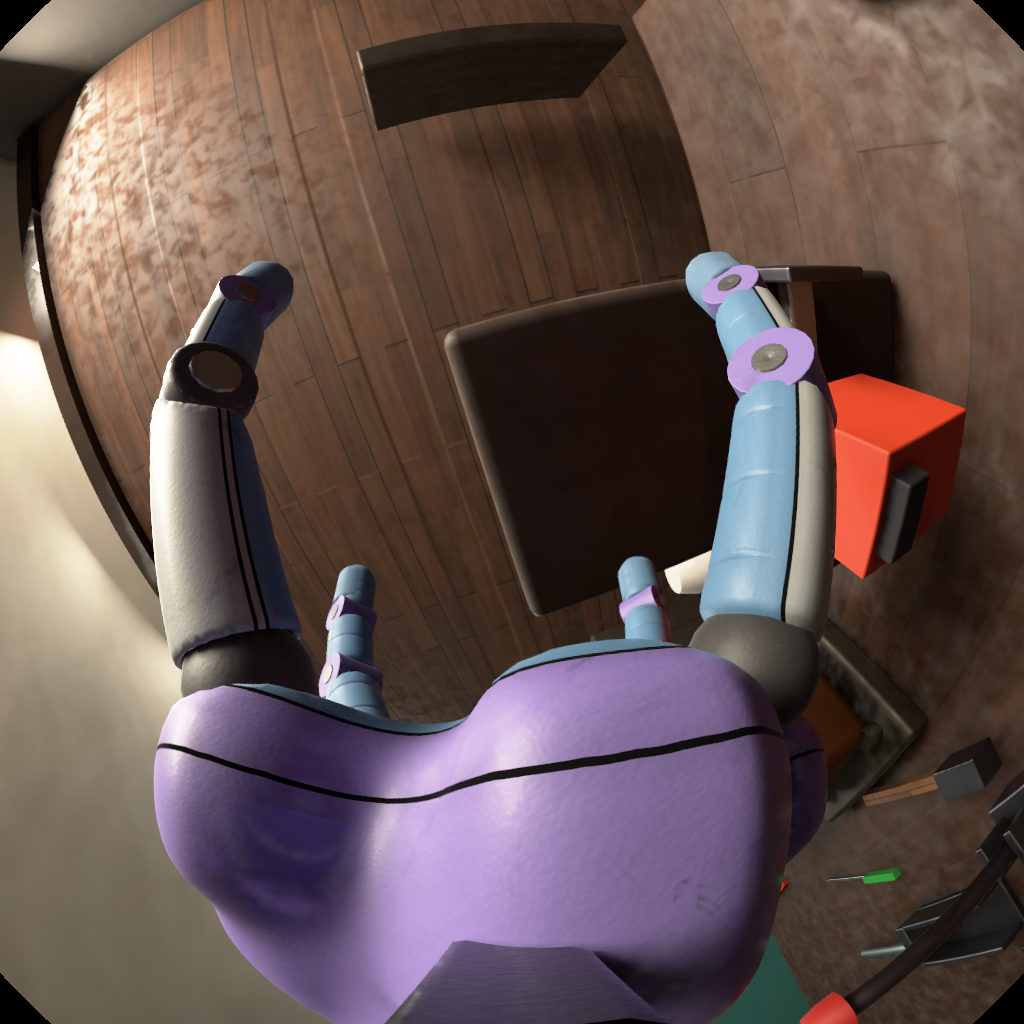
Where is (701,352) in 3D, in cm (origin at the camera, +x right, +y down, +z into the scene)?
(13.9, -11.7, 26.7)

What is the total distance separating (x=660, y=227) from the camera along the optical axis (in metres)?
0.856

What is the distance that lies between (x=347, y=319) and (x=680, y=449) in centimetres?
83.7

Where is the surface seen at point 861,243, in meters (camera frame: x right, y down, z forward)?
(0.396, -0.304, 0.279)

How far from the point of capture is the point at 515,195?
0.774 meters

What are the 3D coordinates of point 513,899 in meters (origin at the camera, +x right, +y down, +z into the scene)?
(0.000, 0.028, 0.021)

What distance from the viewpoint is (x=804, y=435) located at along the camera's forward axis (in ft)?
0.193

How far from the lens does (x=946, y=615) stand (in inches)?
11.82

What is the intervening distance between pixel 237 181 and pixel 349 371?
60.0cm

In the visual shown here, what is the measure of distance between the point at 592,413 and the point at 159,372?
1121 mm

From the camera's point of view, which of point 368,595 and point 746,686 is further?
point 368,595

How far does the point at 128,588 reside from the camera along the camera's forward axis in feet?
3.091

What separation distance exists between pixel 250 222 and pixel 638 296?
0.976 m

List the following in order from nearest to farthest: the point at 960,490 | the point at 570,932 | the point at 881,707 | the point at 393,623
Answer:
the point at 570,932 < the point at 960,490 < the point at 881,707 < the point at 393,623

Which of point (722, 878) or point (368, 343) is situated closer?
point (722, 878)

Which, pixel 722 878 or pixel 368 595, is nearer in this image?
pixel 722 878

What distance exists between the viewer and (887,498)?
0.151 meters

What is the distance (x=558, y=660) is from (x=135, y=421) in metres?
1.306

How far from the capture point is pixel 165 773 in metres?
0.029

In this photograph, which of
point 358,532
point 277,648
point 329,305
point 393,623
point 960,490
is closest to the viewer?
point 277,648

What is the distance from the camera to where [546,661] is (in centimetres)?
3.7

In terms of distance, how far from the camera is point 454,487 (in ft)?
3.507

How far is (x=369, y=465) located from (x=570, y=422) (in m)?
0.828
